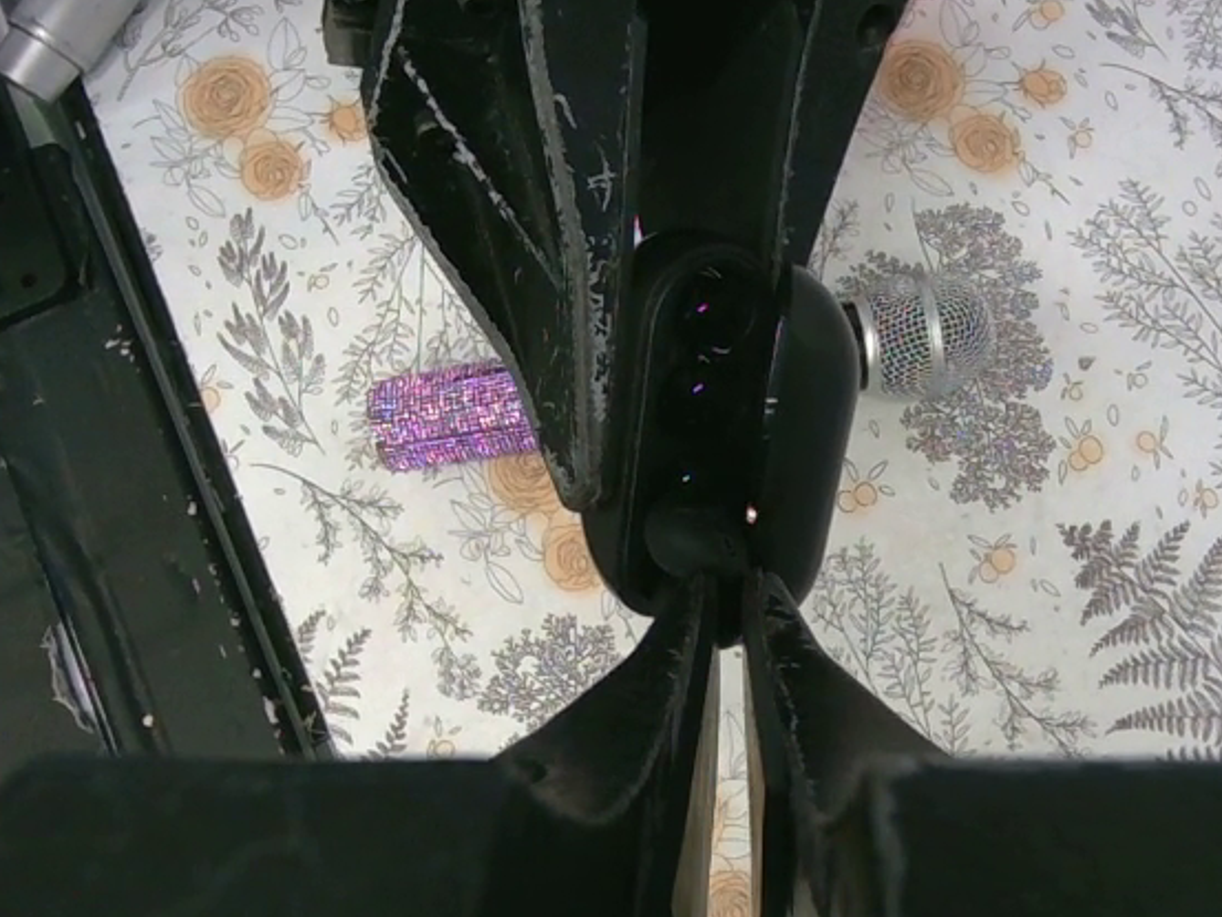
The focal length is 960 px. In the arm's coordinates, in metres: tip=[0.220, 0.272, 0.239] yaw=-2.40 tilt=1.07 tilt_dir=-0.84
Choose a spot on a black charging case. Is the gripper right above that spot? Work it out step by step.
Black charging case: at (728, 409)
Where the gripper would land: (726, 638)
Error right in the picture ≈ -0.001 m
Error up in the picture ≈ 0.029 m
Picture right, in the arm's axes = (cos(yaw), sin(yaw)) = (cos(-2.40), sin(-2.40)) = (-0.737, -0.675)
Picture up, in the arm's axes = (-sin(yaw), cos(yaw)) = (0.675, -0.737)
Move = error right × picture right + error up × picture up = -0.001 × (-0.737, -0.675) + 0.029 × (0.675, -0.737) = (0.020, -0.021) m
Goal = tip + move = (0.220, 0.272) + (0.020, -0.021) = (0.240, 0.251) m
Length of the move = √(0.020² + (-0.021)²) = 0.029 m
Lined up (within 0.02 m)? 0.029 ≥ 0.02, so no
